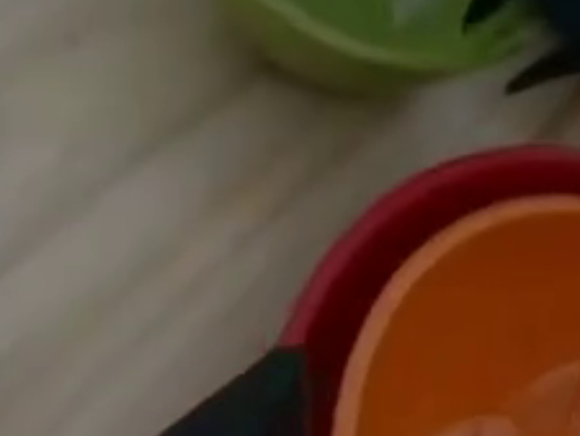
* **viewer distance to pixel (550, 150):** 306 mm.
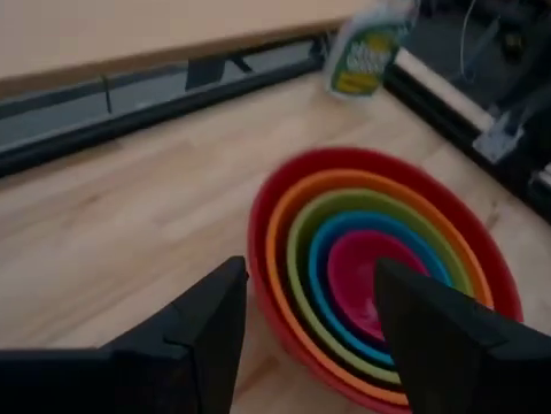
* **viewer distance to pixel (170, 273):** 375 mm.
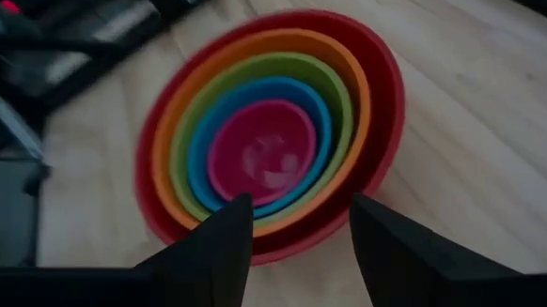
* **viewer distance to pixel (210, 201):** 290 mm.
